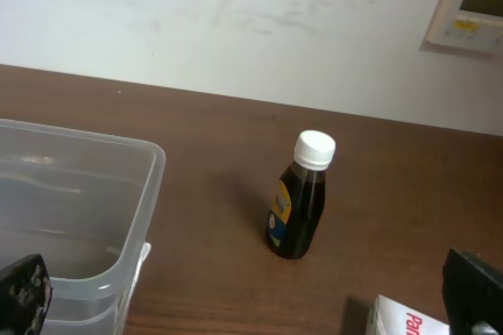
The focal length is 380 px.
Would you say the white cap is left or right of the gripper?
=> right
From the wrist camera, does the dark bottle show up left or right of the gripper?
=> right
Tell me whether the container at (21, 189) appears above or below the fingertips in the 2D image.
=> above
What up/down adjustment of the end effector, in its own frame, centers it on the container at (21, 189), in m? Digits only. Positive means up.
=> -0.089
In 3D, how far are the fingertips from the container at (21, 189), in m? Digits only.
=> 0.261
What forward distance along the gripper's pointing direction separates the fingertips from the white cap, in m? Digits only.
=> 0.194
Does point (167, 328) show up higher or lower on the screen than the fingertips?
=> lower
